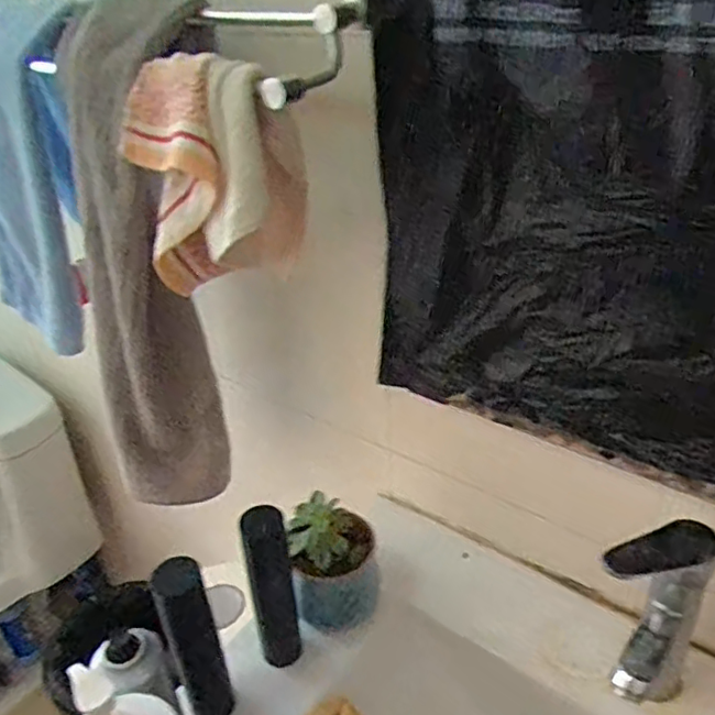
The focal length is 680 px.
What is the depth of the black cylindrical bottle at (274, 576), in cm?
63.2
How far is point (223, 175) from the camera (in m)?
0.529
